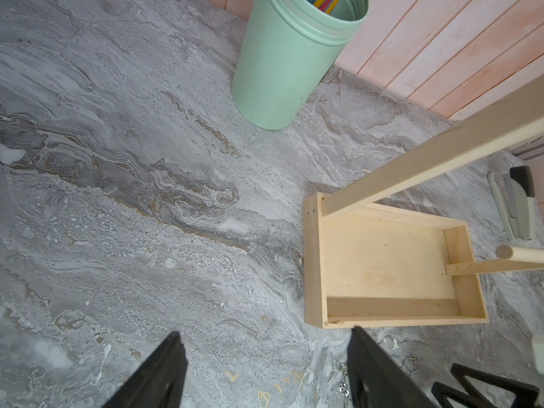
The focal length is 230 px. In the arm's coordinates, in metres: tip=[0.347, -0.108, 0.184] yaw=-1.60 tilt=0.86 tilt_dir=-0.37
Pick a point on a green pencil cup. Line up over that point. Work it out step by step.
Green pencil cup: at (295, 41)
Where the gripper would land: (208, 310)
Gap right in the picture ≈ 0.042 m
Gap up in the picture ≈ 0.220 m
Picture right, in the arm's axes = (cos(yaw), sin(yaw)) = (cos(-1.60), sin(-1.60)) = (-0.029, -1.000)
Picture up, in the arm's axes = (-sin(yaw), cos(yaw)) = (1.000, -0.029)
Move = gap right × picture right + gap up × picture up = 0.042 × (-0.029, -1.000) + 0.220 × (1.000, -0.029) = (0.219, -0.048) m
New position = tip + move = (0.347, -0.108) + (0.219, -0.048) = (0.566, -0.156) m
Distance to move = √(0.219² + (-0.048)²) = 0.224 m
Already lined up (within 0.02 m)? 0.224 ≥ 0.02, so no
